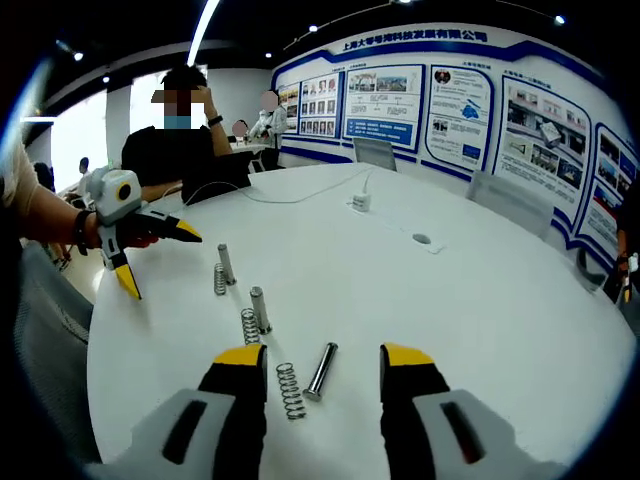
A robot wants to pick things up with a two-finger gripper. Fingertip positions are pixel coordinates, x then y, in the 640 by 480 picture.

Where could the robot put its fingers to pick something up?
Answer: [[306, 364], [339, 377]]

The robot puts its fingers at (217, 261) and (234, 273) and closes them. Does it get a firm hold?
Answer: Yes

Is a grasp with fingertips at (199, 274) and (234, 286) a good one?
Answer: No

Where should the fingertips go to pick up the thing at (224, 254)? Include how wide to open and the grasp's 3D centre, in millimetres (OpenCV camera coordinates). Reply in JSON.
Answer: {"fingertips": [[208, 273], [237, 255]], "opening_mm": 50, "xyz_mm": [-130, 23, 250]}

